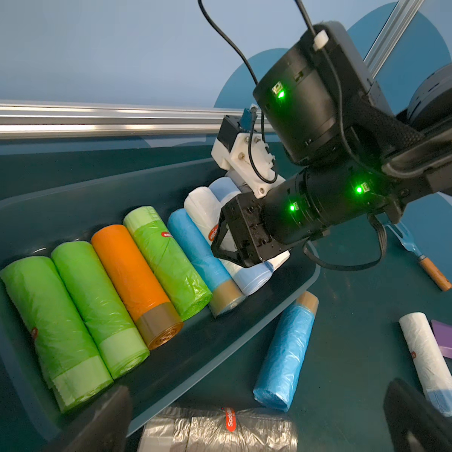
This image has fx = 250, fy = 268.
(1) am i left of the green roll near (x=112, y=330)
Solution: no
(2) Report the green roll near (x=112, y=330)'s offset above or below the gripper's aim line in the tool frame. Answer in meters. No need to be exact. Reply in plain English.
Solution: In the gripper frame, the vertical correction needed to align with the green roll near (x=112, y=330) is 0.10 m down.
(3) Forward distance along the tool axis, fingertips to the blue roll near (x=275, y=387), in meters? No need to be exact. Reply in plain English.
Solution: The approach-axis offset between the TCP and the blue roll near (x=275, y=387) is 0.12 m.
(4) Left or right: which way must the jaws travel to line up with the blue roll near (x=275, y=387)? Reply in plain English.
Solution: The blue roll near (x=275, y=387) lies to the gripper's right.
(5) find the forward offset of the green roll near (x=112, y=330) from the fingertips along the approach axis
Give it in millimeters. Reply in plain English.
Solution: In the pointing direction, the distance still to close between the jaws and the green roll near (x=112, y=330) is 124 mm.
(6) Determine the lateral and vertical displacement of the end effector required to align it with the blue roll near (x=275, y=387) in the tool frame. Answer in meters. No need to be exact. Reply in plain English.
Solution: The in-plane displacement from the gripper axis to the blue roll near (x=275, y=387) amounts to 0.02 m right and 0.17 m down.
